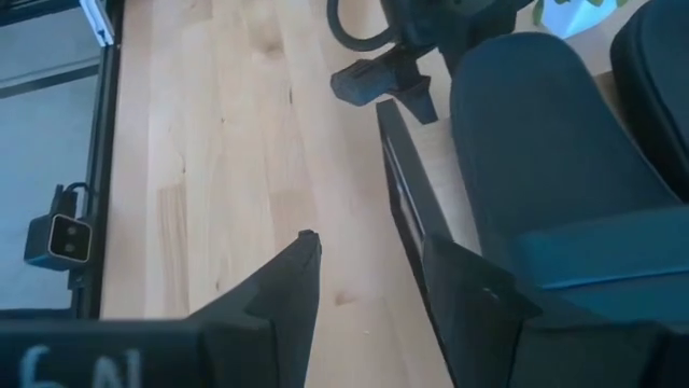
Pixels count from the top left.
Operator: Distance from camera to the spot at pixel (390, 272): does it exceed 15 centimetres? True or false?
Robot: true
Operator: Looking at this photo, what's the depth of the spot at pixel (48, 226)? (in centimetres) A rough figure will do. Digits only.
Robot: 33
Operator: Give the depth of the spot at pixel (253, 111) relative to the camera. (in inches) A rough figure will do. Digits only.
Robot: 17
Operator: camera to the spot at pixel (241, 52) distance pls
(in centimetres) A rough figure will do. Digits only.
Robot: 48
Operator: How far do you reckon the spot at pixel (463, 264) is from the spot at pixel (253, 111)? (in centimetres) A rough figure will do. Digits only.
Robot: 39
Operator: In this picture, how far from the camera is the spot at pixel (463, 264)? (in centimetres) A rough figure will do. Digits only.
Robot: 8
